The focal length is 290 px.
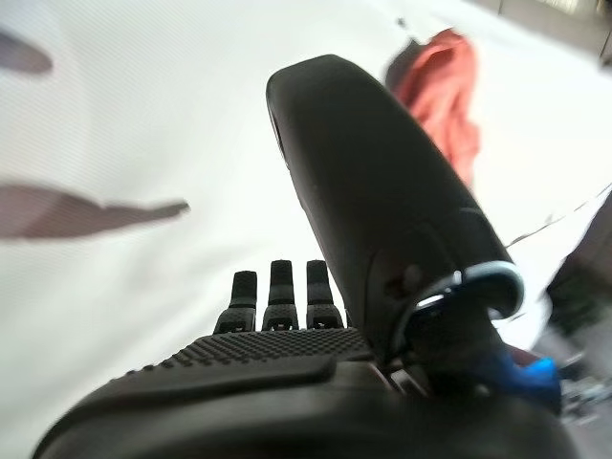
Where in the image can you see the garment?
(442, 91)

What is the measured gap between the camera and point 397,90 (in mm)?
299

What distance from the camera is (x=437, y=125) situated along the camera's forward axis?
1.011 feet
